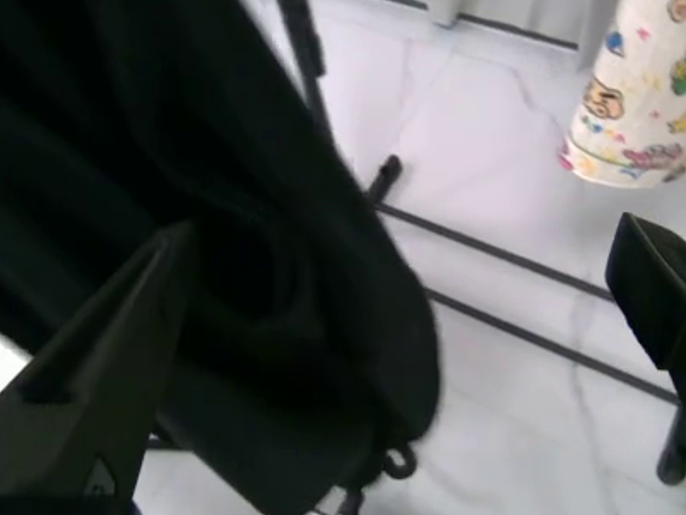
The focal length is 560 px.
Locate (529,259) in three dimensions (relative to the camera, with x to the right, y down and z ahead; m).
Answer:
(0.385, 0.003, 1.125)

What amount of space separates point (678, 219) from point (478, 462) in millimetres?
641

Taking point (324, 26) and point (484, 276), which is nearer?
point (484, 276)

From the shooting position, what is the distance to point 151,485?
40.51 inches

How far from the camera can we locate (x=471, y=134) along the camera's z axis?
130.5cm

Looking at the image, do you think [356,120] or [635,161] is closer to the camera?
[635,161]

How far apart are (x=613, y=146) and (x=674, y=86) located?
89 millimetres

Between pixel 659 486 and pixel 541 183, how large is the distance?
0.638m

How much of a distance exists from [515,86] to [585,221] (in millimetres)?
414

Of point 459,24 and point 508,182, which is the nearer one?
point 508,182

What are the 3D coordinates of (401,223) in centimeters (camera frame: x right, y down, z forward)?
(12.9, -7.6, 121.5)

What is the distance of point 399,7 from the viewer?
1.538 meters

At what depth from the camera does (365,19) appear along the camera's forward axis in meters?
1.539

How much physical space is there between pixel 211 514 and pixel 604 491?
2.239 feet

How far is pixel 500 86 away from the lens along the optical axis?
1354 mm

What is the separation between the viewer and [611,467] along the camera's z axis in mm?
928

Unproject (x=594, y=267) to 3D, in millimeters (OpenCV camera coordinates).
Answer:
(506, 20, 1088)

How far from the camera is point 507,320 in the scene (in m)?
1.077

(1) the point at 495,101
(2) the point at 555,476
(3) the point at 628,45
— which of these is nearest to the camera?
(3) the point at 628,45

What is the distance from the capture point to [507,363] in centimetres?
104.3

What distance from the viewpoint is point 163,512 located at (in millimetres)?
1010

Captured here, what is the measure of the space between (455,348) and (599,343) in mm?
269

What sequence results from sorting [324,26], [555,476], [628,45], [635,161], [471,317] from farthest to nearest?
[324,26]
[471,317]
[555,476]
[635,161]
[628,45]
